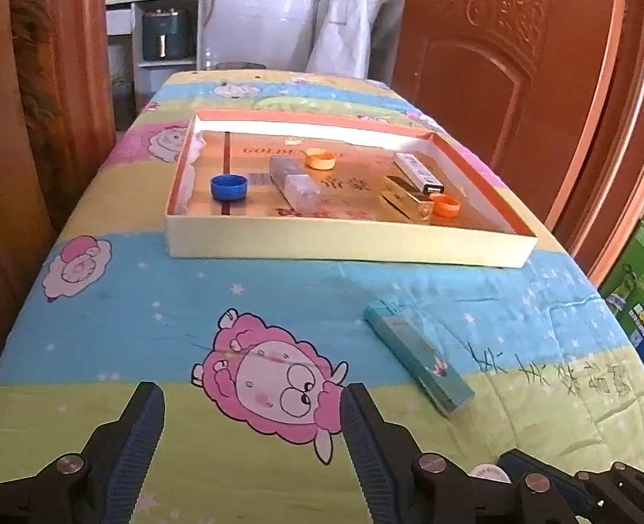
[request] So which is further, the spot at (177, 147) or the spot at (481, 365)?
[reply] The spot at (177, 147).
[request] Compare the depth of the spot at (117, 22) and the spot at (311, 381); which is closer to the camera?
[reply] The spot at (311, 381).
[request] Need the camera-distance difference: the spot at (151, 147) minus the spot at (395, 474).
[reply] Approx. 295 millimetres.
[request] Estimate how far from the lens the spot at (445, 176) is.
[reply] Approx. 417 millimetres.
